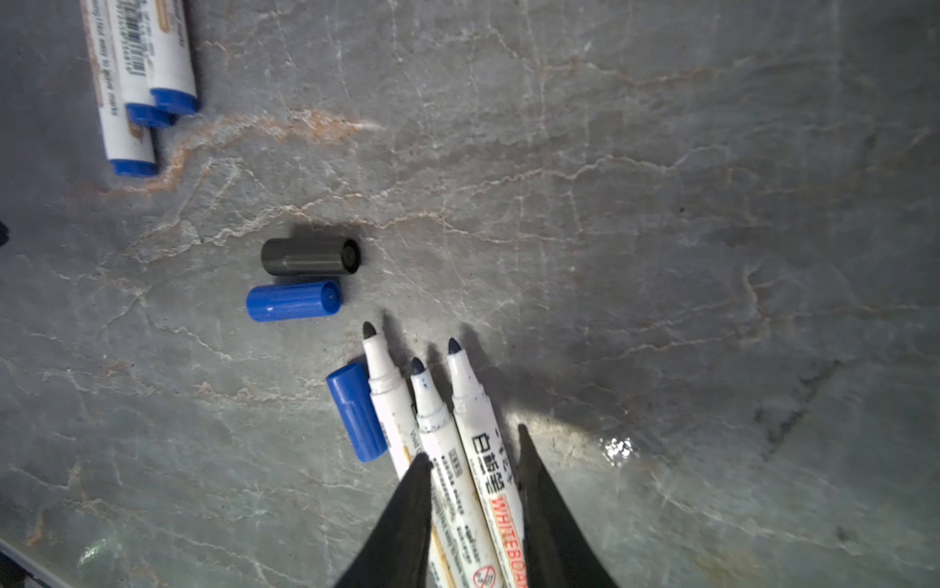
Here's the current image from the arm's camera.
In top-left-origin pixel coordinates, would checking whether the y of the blue pen cap near 145,115 is below the y of the black cap near 321,256 numerically return true?
Answer:
Yes
When a scanner sweeps this picture from top to bottom, does it reach the black cap near 321,256 later than the blue pen cap near 145,115?
Answer:
Yes
